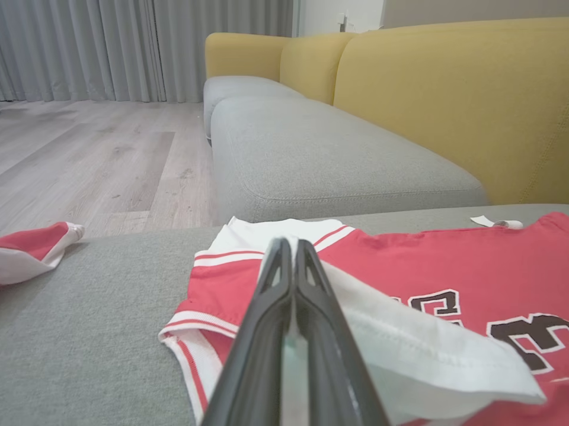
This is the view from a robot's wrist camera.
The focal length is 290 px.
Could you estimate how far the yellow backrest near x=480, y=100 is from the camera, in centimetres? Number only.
67.5
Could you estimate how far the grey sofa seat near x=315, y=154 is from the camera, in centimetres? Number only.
61.4
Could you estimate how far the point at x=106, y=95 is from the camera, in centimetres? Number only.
306.8
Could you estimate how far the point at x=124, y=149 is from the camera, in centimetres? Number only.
169.7
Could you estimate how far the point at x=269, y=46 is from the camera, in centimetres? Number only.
239.5
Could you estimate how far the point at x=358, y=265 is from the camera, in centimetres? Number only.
25.4
